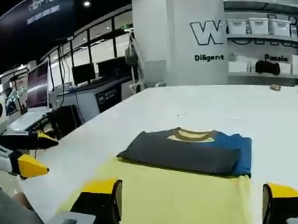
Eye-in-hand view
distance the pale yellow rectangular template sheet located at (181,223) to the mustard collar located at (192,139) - 26 centimeters.
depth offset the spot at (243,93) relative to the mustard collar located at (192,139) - 35 centimeters.
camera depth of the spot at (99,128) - 65 centimeters.
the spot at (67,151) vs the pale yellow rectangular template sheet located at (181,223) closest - The pale yellow rectangular template sheet located at (181,223).
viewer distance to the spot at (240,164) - 26 centimeters.
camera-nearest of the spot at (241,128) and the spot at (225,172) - The spot at (225,172).
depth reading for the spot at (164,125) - 57 centimeters.
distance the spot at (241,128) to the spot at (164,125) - 28 centimeters.
